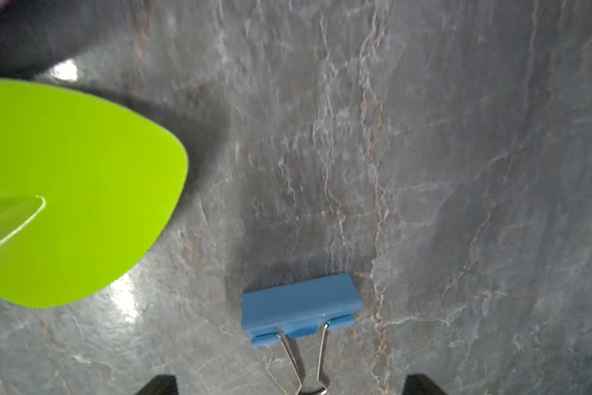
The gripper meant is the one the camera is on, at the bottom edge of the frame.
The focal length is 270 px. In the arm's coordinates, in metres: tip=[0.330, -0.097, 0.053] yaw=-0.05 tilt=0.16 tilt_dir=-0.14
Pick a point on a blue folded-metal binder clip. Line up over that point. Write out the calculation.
Blue folded-metal binder clip: pixel (288, 310)
Spot straight below the gripper: (276, 330)
Offset right in the image ≈ 0.005 m
Offset up in the image ≈ 0.010 m
Image right, in the arm's axes = (cos(yaw), sin(yaw)) = (cos(-0.05), sin(-0.05)) = (0.999, -0.050)
Image up, in the arm's axes = (-sin(yaw), cos(yaw)) = (0.050, 0.999)
Move = offset right × image right + offset up × image up = 0.005 × (0.999, -0.050) + 0.010 × (0.050, 0.999) = (0.005, 0.010) m
Goal = tip + move = (0.330, -0.097) + (0.005, 0.010) = (0.335, -0.087) m
Distance to move = √(0.005² + 0.010²) = 0.011 m
Lined up to begin with (within 0.02 m)? 0.011 < 0.02, so yes
